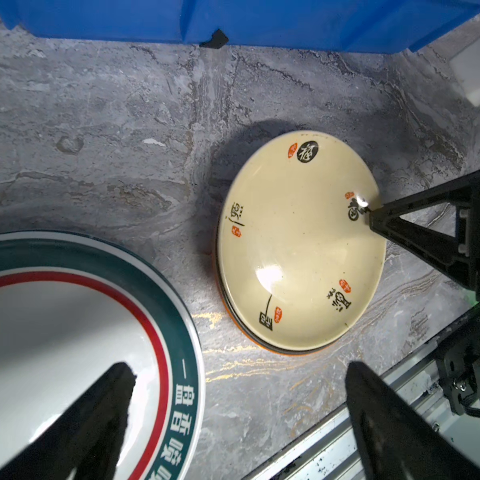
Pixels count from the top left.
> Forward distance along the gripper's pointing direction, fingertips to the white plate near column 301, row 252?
4.9 in
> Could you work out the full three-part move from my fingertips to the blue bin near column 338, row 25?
right by 3.2 in, up by 4.9 in, forward by 7.6 in
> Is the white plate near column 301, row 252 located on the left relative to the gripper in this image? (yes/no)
no
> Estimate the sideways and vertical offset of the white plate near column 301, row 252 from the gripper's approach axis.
right by 2.1 in, down by 1.2 in
